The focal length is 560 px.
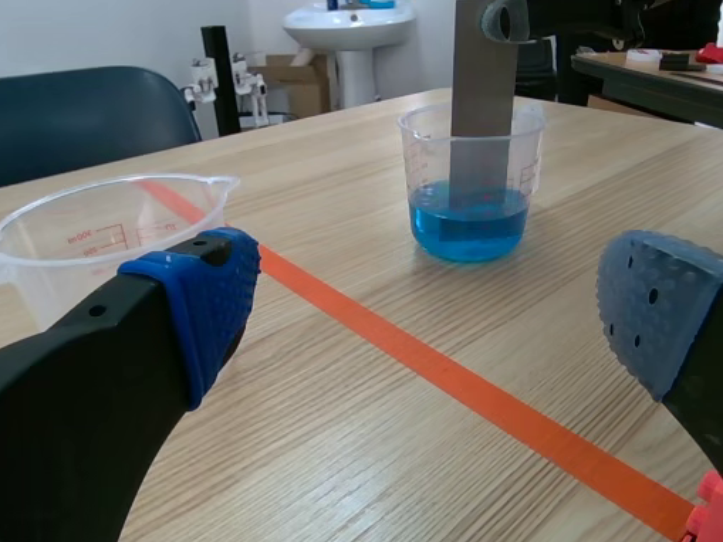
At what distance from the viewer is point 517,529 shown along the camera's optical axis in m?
0.190

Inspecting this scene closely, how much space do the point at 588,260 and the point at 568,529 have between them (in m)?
0.211

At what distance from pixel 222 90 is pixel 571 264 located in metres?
1.746

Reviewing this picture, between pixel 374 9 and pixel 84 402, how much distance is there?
2.752 metres

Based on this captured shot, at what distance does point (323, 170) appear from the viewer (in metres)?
0.544

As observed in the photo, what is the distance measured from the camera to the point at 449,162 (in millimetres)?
322

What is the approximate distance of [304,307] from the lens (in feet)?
1.065

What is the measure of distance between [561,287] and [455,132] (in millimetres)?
123

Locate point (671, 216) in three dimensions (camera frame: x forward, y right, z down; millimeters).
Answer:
(416, 235, -42)

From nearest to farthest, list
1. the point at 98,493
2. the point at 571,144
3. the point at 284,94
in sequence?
the point at 98,493, the point at 571,144, the point at 284,94

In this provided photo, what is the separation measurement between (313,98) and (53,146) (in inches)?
76.88

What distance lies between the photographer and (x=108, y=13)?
2031mm

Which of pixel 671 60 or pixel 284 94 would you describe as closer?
pixel 671 60

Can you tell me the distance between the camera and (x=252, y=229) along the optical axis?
1.402 feet

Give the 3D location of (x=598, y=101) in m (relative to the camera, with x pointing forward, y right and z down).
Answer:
(1.079, 0.467, -0.335)

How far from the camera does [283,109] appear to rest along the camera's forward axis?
2.403 m

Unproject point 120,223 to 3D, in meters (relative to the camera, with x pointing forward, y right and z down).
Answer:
(0.270, -0.116, -0.023)

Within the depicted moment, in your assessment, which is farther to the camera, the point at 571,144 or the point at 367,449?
the point at 571,144

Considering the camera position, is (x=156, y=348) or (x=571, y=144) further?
(x=571, y=144)

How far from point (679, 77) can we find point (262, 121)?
1545mm

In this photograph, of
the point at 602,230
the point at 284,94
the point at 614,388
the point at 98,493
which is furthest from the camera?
the point at 284,94

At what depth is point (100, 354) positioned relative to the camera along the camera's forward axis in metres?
0.079

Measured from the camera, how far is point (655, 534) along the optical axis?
0.185m
